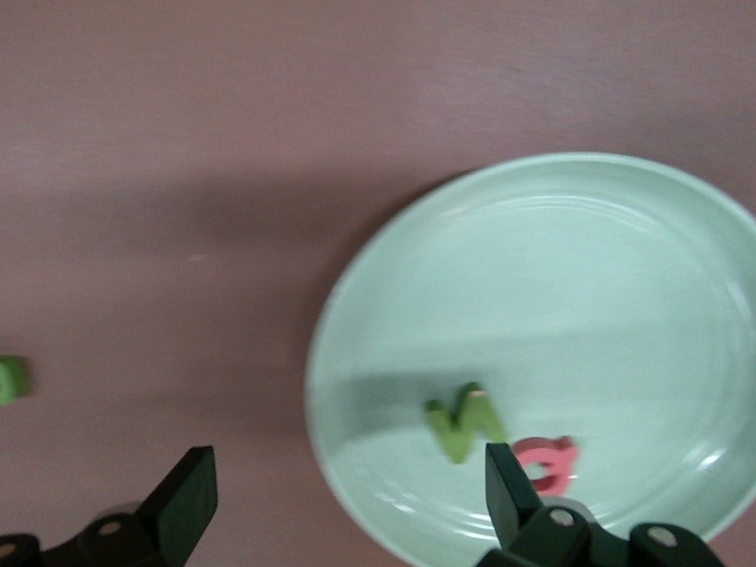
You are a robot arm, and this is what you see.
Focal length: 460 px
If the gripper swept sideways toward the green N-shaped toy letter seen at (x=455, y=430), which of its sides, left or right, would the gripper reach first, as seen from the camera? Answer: Left
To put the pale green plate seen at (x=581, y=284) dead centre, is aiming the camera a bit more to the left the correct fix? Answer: No
